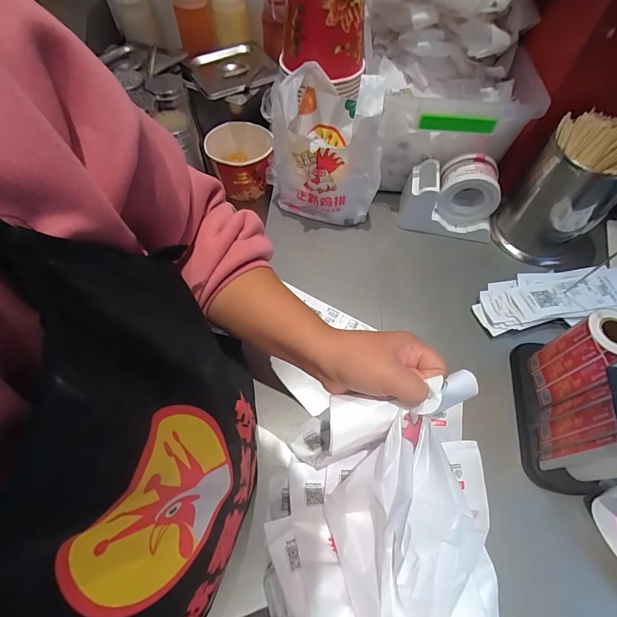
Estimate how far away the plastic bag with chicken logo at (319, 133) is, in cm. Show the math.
Opposite edges: (313, 61), (313, 220)
Real size ≈ 25.0 cm
Apparent size = 220 − 61 = 159 px
Focal length ≈ 350 px
Depth = focal length × real size / apparent size = 350 × 25.0 / 159 = 55.0 cm
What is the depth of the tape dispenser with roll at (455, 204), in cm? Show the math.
Opposite edges: (400, 198), (500, 198)
Real size ≈ 16.5 cm
Apparent size = 500 − 400 = 100 px
Depth = focal length × real size / apparent size = 350 × 16.5 / 100 = 57.8 cm
